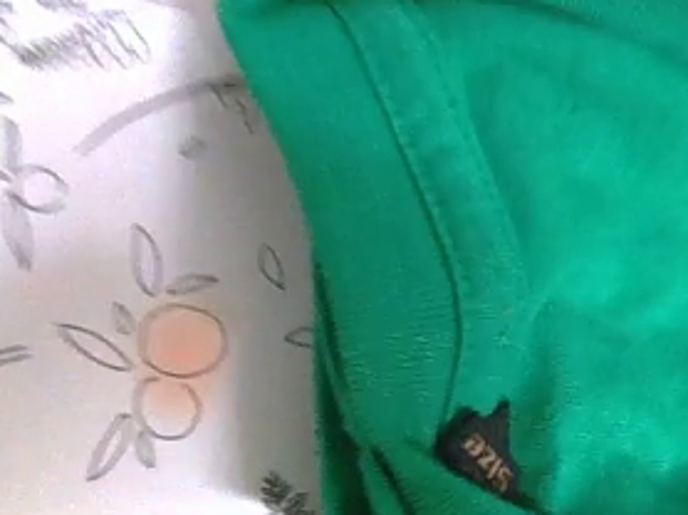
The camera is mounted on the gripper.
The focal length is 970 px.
Query: Range to the small dark label near x=478, y=446?
A. 21.7 cm
B. 13.4 cm
Result: B
Query: Range to the surface at x=666, y=493?
A. 9.7 cm
B. 14.9 cm
Result: B
Query: Range to the surface at x=45, y=285?
A. 34.2 cm
B. 13.9 cm
C. 21.8 cm
Result: B
